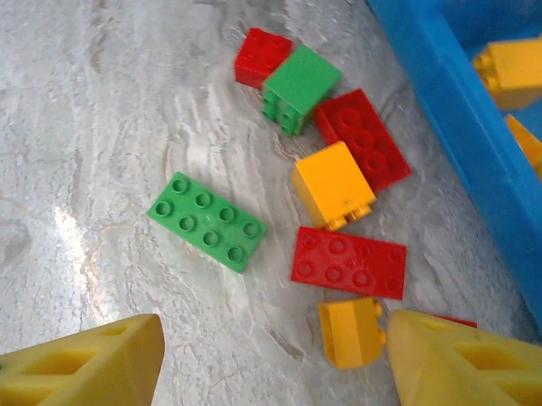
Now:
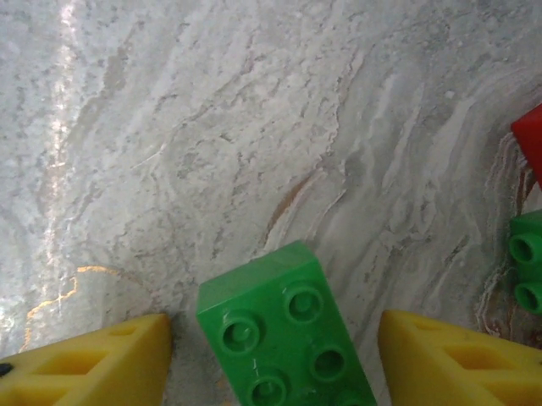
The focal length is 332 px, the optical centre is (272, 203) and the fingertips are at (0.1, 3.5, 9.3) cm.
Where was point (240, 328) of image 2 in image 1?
[161, 206]
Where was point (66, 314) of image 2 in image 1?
[105, 253]
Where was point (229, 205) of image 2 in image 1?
[143, 175]
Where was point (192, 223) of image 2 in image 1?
[133, 190]
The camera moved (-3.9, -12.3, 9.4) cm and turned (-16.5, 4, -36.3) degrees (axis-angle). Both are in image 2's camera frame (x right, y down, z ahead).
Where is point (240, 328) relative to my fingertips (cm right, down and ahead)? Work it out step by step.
Same point in image 1: (161, 206)
Lens distortion: small
Corrected for the turn = (161, 206) rotated by (16.5, -4, 36.3) degrees = (180, 31)
Parallax in y = 31 - 328 = -297 px
Pixels from centre = 31 - 203 = -172 px
Depth = (focal length * move down - pixels from centre * move ahead) / parallax = (332 * (-12.3) - (-172) * 9.4) / (-297) = (-4083.6 - (-1616.8)) / (-297) = -2466.8 / (-297) = 8.3 cm
Right of the camera = (x - centre x) * depth / focal length = (240 - 272) * 8.3 / 332 = -0.8 cm
Down from the camera = (y - centre y) * depth / focal length = (328 - 203) * 8.3 / 332 = 3.1 cm
From the fingertips = (right, down, depth) - fingertips = (-0.8, 3.1, 8.3) - (0.1, 3.5, 9.3) = (-0.9, -0.4, -1.0) cm
Between the fingers? yes
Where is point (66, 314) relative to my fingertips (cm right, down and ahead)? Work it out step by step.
Same point in image 1: (105, 253)
Lens distortion: small
Corrected for the turn = (105, 253) rotated by (16.5, -4, 36.3) degrees = (102, 37)
Parallax in y = 37 - 314 = -277 px
Pixels from centre = 37 - 203 = -166 px
Depth = (focal length * move down - pixels from centre * move ahead) / parallax = (332 * (-12.3) - (-166) * 9.4) / (-277) = (-4083.6 - (-1560.4)) / (-277) = -2523.2 / (-277) = 9.1 cm
Right of the camera = (x - centre x) * depth / focal length = (66 - 272) * 9.1 / 332 = -5.6 cm
Down from the camera = (y - centre y) * depth / focal length = (314 - 203) * 9.1 / 332 = 3.0 cm
From the fingertips = (right, down, depth) - fingertips = (-5.6, 3.0, 9.1) - (0.1, 3.5, 9.3) = (-5.7, -0.5, -0.2) cm
Between the fingers? no
